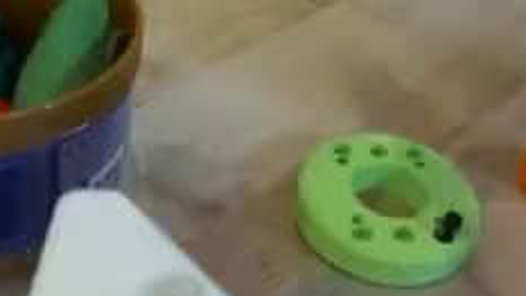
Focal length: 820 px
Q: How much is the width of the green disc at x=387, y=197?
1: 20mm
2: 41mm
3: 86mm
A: 3: 86mm
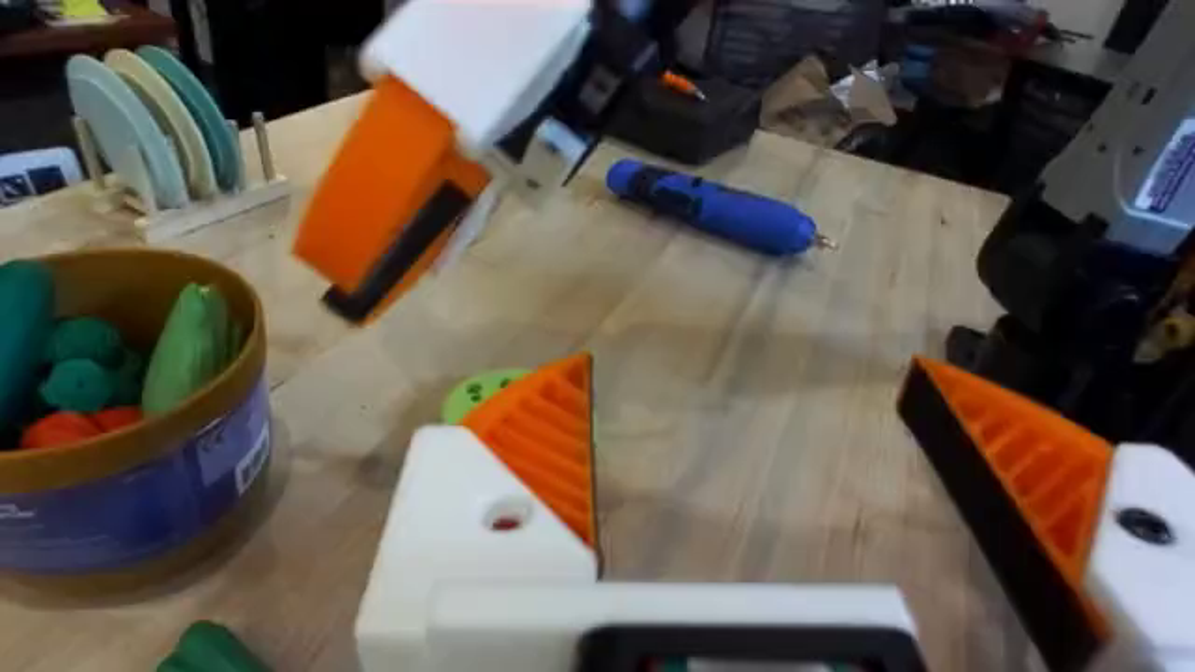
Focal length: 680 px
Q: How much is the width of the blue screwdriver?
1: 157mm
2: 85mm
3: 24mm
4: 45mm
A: 4: 45mm
